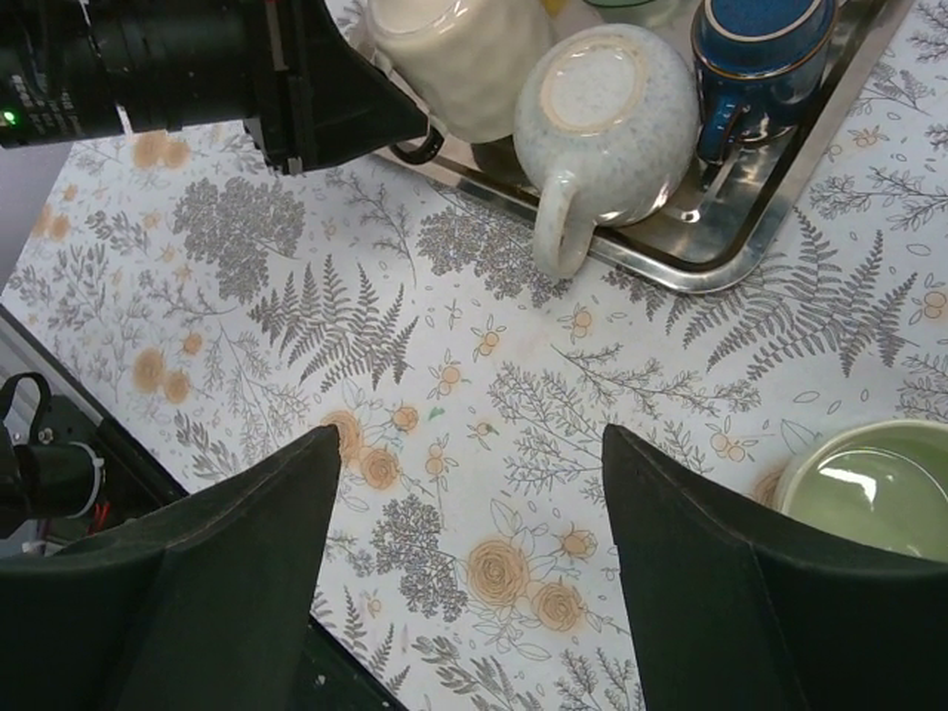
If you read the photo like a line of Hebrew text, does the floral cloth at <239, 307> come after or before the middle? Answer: after
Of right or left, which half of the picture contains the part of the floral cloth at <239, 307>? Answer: left
